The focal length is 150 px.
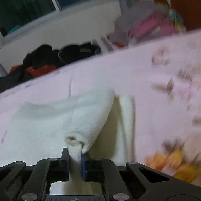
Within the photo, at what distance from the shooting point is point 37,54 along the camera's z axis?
1331 millimetres

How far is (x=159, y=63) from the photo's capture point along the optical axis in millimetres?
350

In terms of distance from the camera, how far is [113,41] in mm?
1449

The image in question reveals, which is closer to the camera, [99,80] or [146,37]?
[99,80]

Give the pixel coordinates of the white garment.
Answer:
[42, 131]

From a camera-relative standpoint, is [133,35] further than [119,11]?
No

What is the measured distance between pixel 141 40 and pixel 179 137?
1093 millimetres

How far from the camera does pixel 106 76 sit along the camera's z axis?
36.2 centimetres

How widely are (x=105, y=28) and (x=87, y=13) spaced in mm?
280

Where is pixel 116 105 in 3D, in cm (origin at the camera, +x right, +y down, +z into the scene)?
(2.5, 0.8, 23.8)

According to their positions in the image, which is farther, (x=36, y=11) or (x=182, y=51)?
(x=36, y=11)

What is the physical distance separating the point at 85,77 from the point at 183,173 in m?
0.307

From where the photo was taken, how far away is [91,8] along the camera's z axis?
61.91 inches

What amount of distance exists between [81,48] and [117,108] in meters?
1.057

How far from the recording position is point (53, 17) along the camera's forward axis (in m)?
1.588

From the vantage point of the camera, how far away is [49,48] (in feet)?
4.604

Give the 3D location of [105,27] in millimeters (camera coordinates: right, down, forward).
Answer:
(87, -866, 1706)

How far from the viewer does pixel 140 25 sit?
3.736 feet
